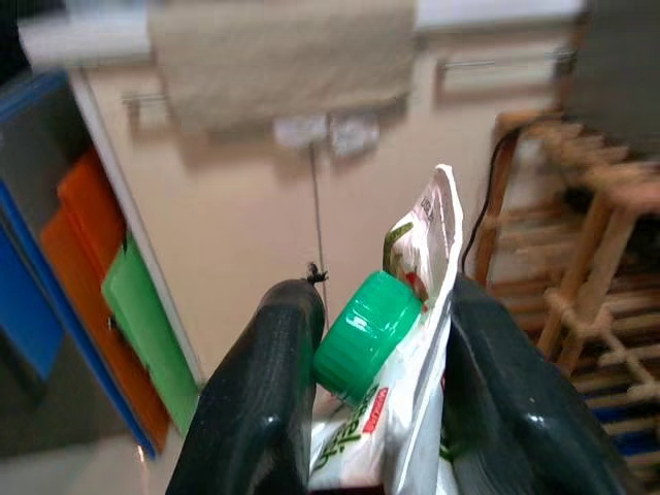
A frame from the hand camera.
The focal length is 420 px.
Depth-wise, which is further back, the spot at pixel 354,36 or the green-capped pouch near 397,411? The spot at pixel 354,36.
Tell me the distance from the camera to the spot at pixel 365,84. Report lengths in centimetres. 56.3 centimetres.
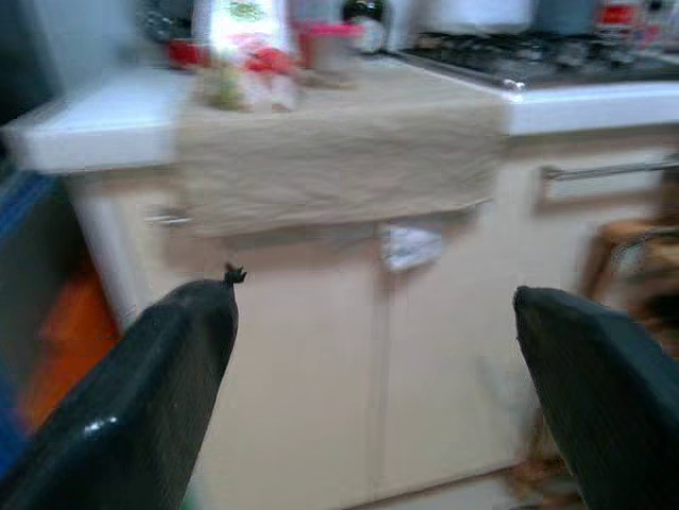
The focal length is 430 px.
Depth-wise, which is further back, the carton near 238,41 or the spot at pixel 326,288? The spot at pixel 326,288.
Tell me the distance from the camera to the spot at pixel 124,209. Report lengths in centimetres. 41.1 centimetres.
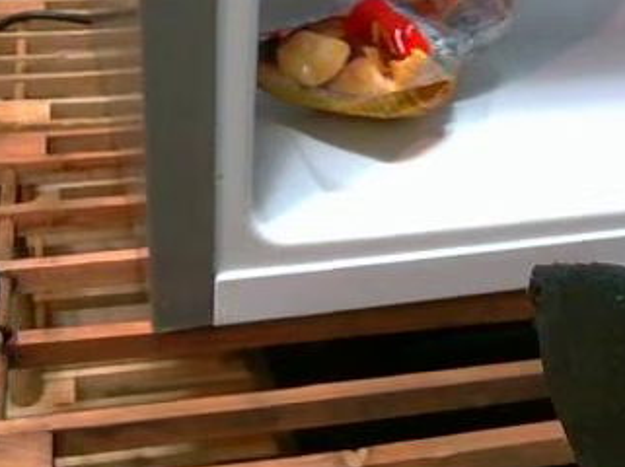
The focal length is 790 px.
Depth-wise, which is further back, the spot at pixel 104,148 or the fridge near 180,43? The spot at pixel 104,148.
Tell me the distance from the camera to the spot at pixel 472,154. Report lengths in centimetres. 34.8 centimetres.
